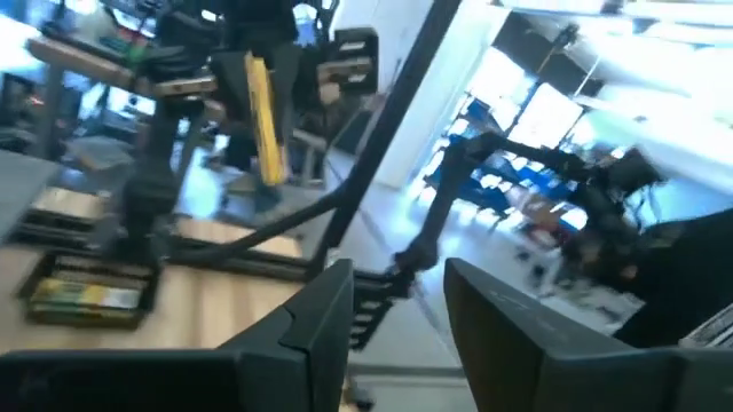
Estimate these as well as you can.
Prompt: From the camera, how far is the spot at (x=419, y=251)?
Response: Around 89.5 cm.

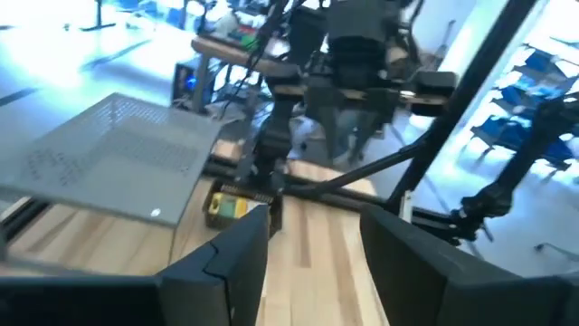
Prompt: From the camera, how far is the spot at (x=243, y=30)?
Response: Around 200.3 cm.

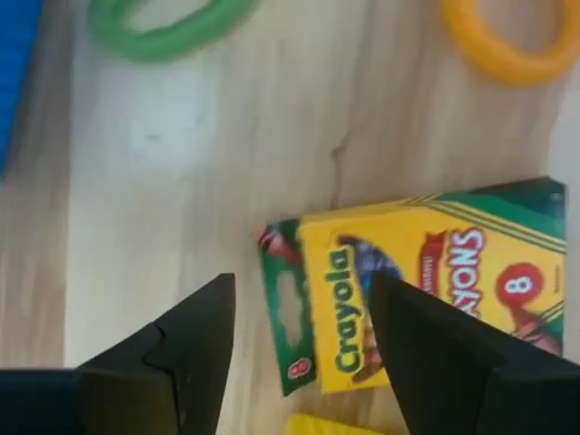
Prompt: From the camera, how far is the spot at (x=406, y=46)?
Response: Around 14.0 cm.

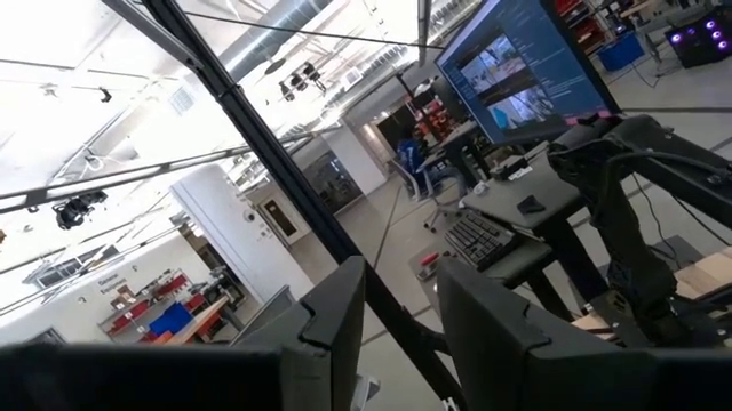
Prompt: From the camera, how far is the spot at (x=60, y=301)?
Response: Around 437.2 cm.

